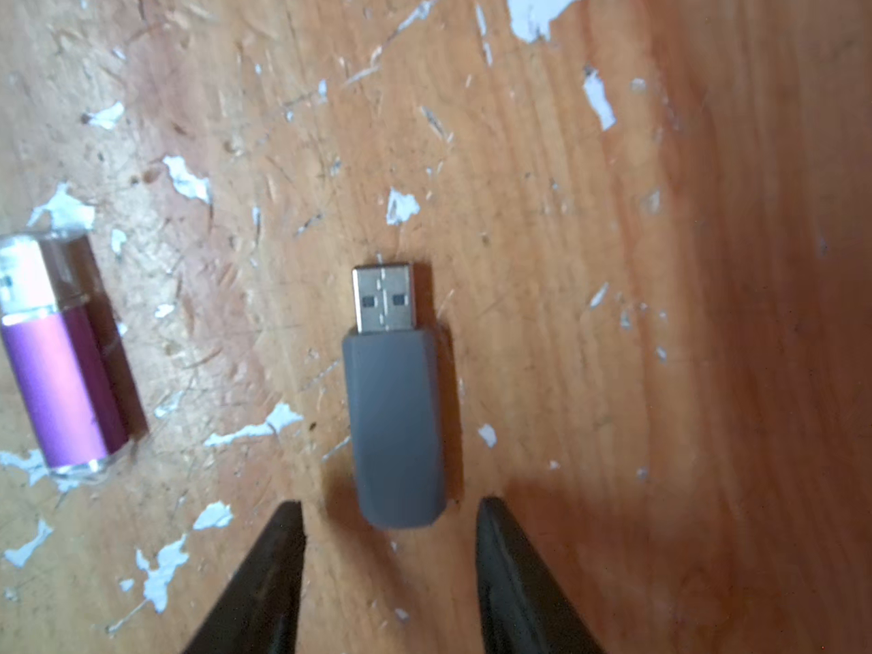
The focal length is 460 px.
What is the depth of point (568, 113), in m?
0.094
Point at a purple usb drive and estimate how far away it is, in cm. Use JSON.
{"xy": [48, 336], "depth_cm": 9.8}
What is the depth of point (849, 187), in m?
0.094
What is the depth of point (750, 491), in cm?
10.5
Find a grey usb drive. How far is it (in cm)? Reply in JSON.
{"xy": [389, 350], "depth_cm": 9.6}
